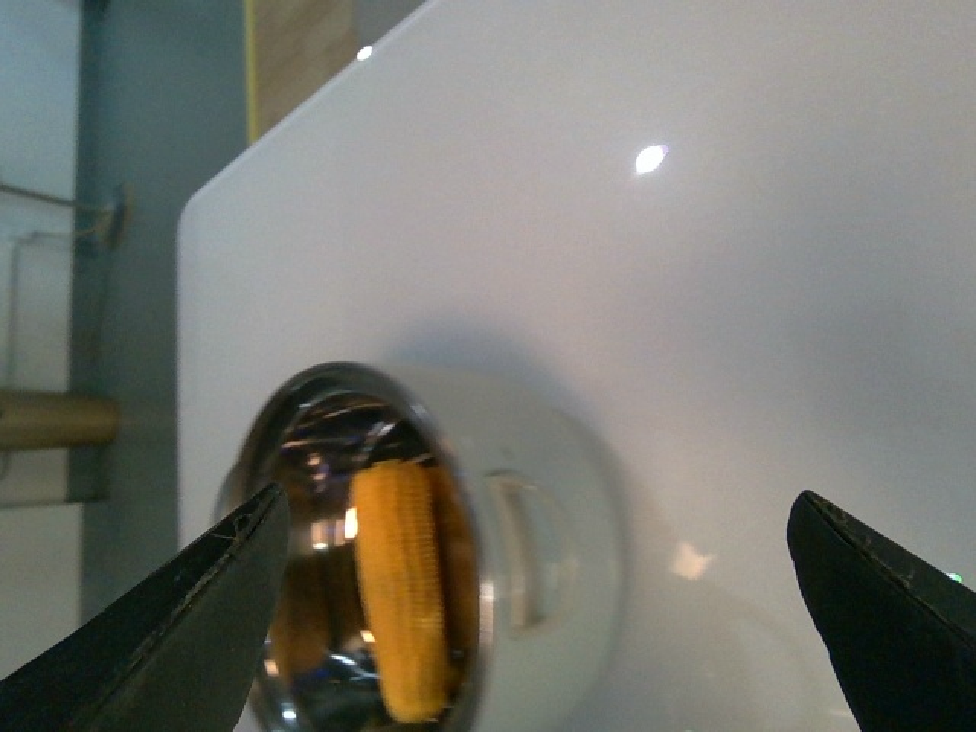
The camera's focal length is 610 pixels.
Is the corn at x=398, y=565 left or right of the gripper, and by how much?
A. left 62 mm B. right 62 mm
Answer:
A
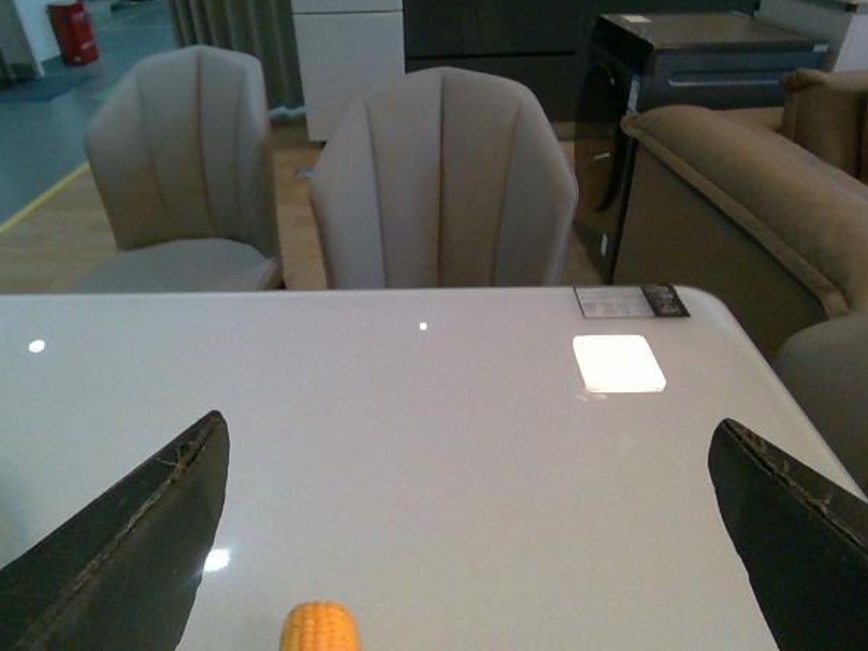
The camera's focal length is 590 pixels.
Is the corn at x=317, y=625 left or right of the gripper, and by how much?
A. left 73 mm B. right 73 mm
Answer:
A
